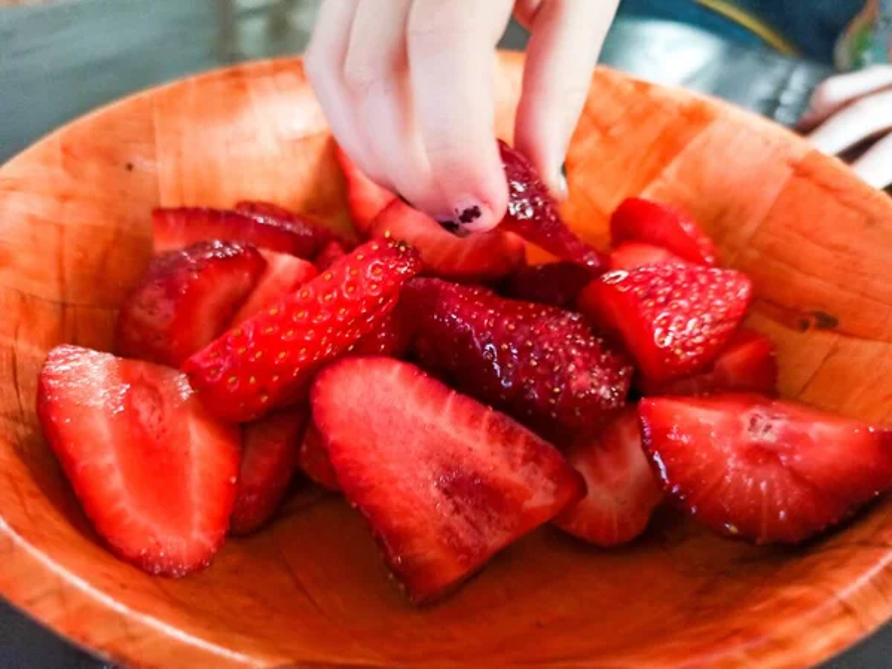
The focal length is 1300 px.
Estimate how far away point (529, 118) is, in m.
0.214
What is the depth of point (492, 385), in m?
0.203
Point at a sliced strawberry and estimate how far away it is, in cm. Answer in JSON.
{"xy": [434, 470], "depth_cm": 18.8}
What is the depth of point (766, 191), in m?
0.236
